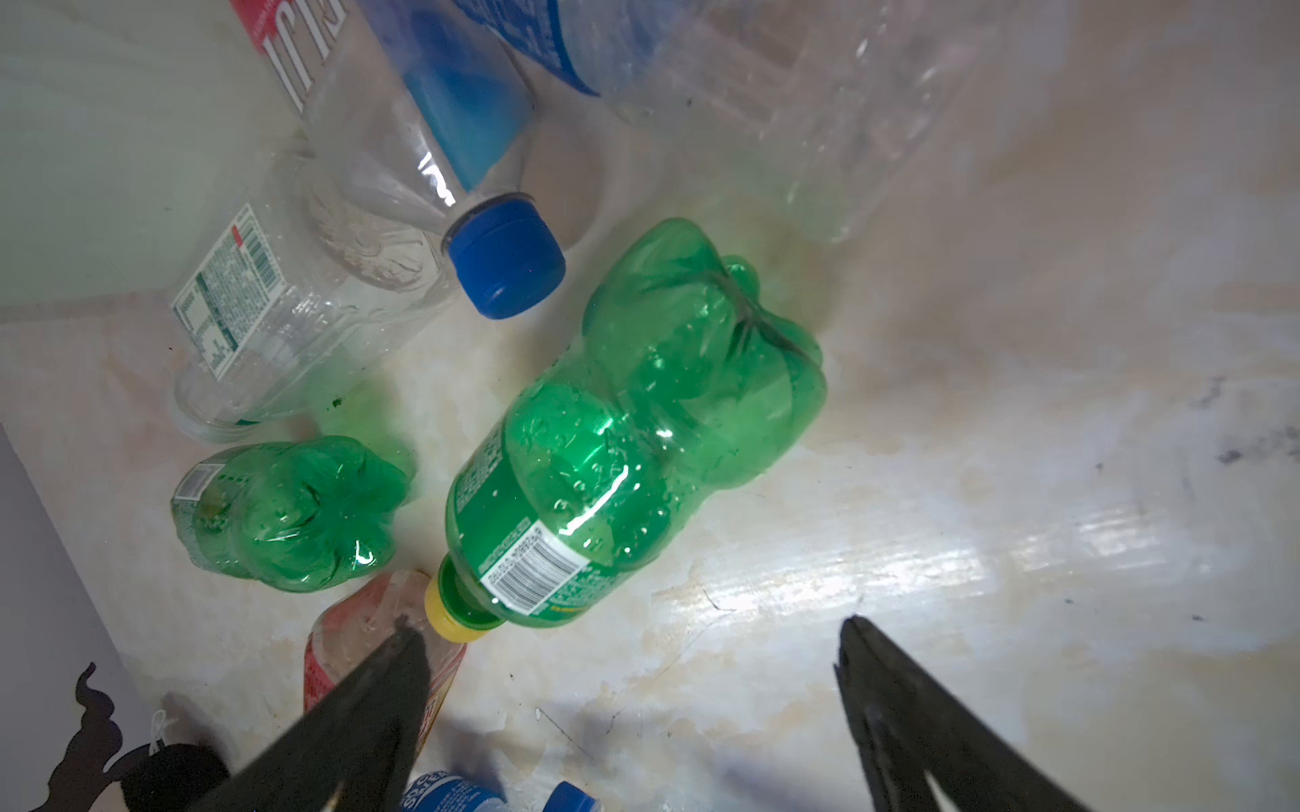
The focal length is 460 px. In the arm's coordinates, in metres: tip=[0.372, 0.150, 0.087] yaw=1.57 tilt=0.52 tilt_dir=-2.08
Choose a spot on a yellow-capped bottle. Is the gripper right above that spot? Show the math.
Yellow-capped bottle: pixel (632, 436)
Where the gripper would land: (721, 494)
Offset right in the image ~ -0.007 m
Offset up in the image ~ 0.036 m
Image right, in the arm's axes = (cos(yaw), sin(yaw)) = (cos(1.57), sin(1.57)) = (0.001, 1.000)
Image up, in the arm's axes = (-sin(yaw), cos(yaw)) = (-1.000, 0.001)
Move = offset right * image right + offset up * image up = -0.007 * (0.001, 1.000) + 0.036 * (-1.000, 0.001) = (-0.036, -0.007) m
Target = tip + move = (0.372, 0.150) + (-0.036, -0.007) = (0.336, 0.143) m
Length of the move = sqrt((-0.036)**2 + (-0.007)**2) = 0.037 m
Lined up (within 0.02 m)? 0.037 >= 0.02, so no
